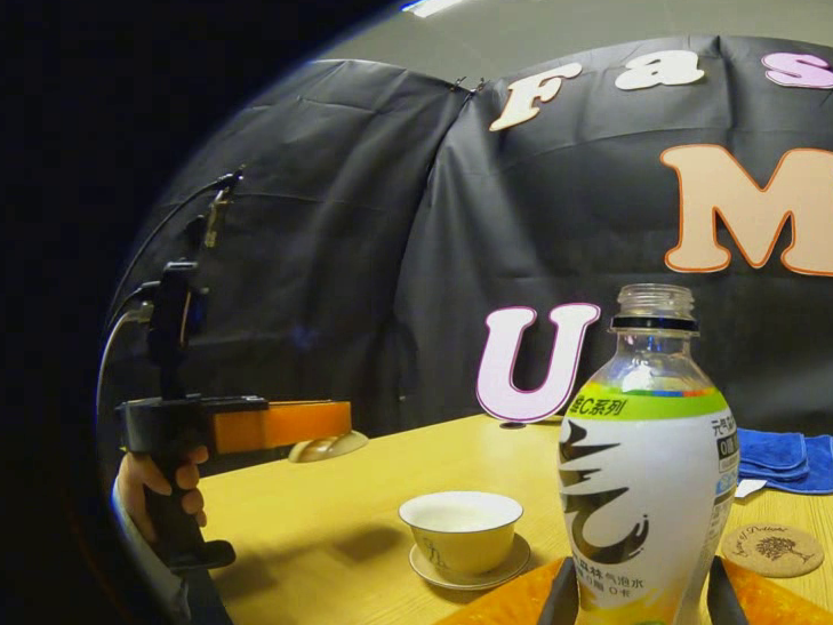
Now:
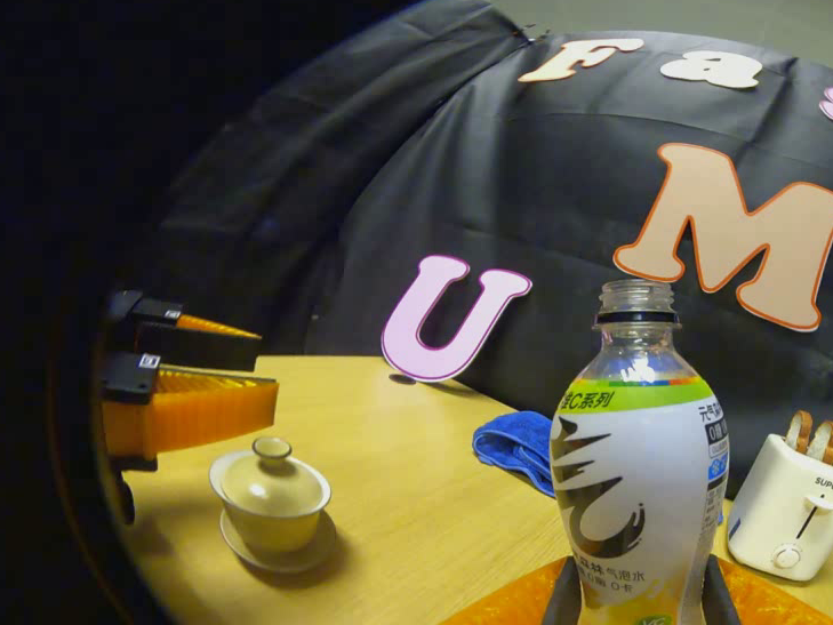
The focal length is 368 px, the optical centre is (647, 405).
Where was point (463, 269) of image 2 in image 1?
[530, 314]
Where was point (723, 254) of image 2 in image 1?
[757, 231]
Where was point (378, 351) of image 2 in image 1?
[479, 407]
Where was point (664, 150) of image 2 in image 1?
[665, 156]
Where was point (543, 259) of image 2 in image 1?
[602, 284]
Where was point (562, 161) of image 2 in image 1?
[578, 193]
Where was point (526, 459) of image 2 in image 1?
hidden
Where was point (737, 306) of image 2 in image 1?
[787, 272]
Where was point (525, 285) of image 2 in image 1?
[594, 311]
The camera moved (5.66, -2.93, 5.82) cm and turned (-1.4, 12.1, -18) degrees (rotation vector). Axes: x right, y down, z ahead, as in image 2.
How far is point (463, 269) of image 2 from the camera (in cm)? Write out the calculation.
In image 1: (530, 314)
Lens distortion: too large to triangulate
Depth by eye ~ 62.8 cm
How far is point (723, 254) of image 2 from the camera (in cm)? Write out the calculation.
In image 1: (757, 231)
Lens distortion: too large to triangulate
Depth by eye ~ 60.7 cm
